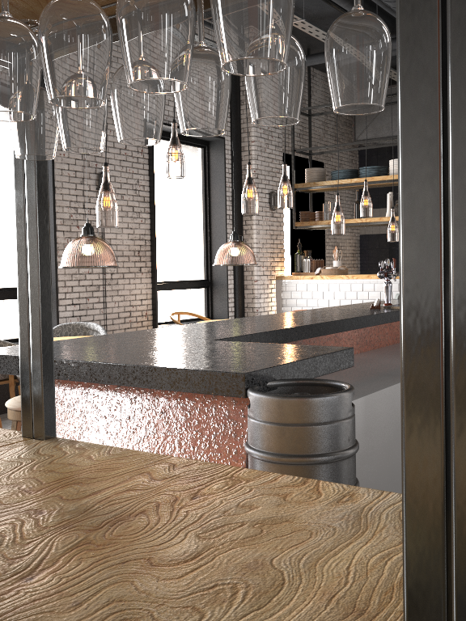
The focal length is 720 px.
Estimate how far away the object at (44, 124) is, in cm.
146.9
